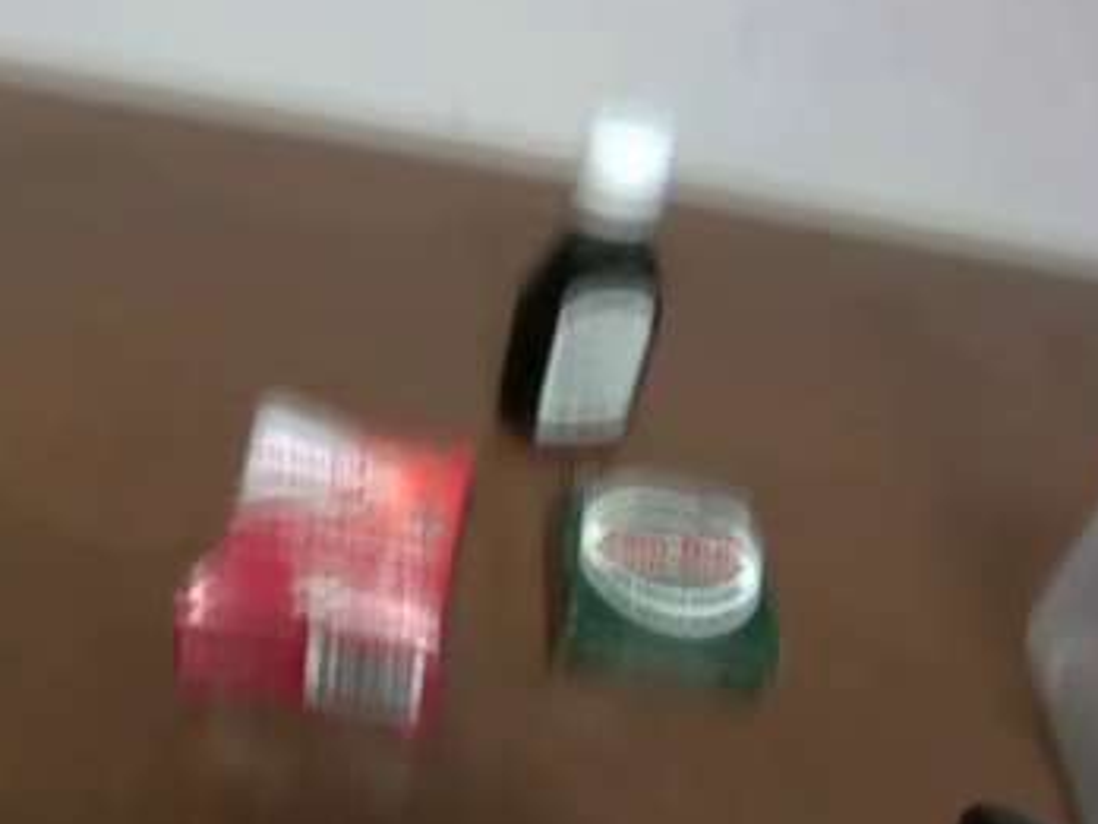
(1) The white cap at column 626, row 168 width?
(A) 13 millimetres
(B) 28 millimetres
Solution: (B)
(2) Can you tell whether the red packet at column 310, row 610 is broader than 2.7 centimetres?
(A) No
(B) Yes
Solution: (B)
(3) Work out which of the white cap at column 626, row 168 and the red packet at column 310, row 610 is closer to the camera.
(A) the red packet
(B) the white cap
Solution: (A)
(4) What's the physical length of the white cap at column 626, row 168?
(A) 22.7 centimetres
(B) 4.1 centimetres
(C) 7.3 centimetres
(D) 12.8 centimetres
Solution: (B)
